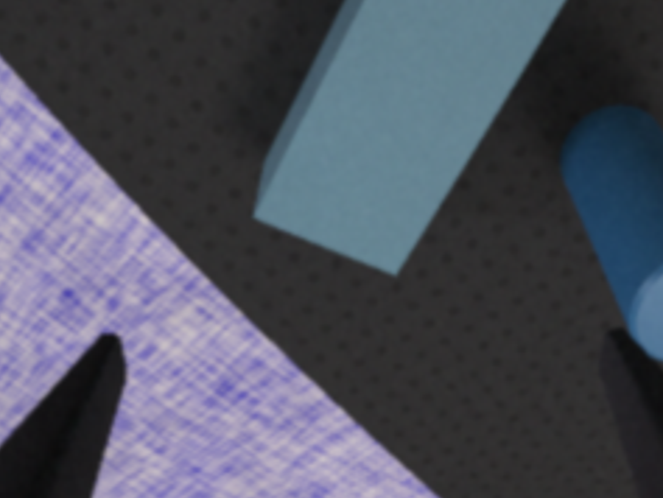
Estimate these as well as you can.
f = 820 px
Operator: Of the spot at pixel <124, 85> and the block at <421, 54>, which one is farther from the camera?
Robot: spot at pixel <124, 85>
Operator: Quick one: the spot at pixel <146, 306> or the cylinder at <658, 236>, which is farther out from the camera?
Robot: spot at pixel <146, 306>
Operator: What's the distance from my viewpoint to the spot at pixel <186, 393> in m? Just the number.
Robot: 0.290
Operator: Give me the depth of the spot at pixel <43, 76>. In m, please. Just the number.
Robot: 0.221
